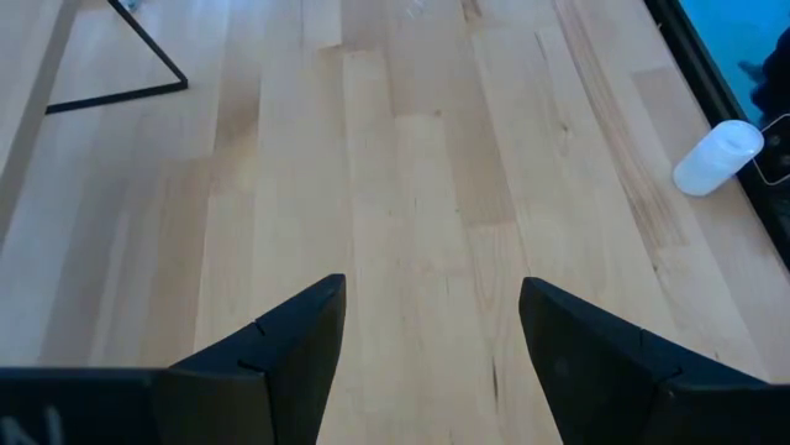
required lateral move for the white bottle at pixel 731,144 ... Right
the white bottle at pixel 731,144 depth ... 28 cm
